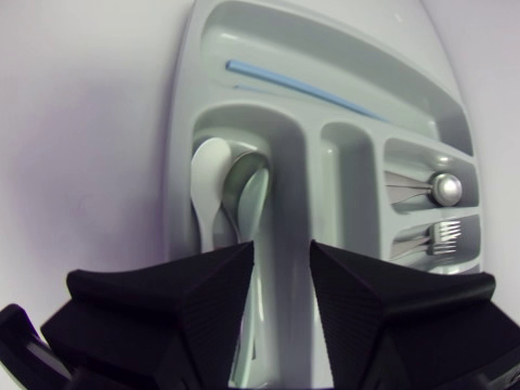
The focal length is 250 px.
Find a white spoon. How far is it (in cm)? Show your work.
Position in the image: (211, 161)
Edge pixels: (198, 226), (216, 137)
Size in pixels = sqrt((216 - 198)**2 + (226 - 137)**2) = 91 px
True size ~ 4.8 cm
Distance = focal length * true size / size in pixels = 250 * 4.8 / 91 = 13.2 cm
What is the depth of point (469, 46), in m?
0.438
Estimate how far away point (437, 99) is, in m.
0.255
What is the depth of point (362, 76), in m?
0.216
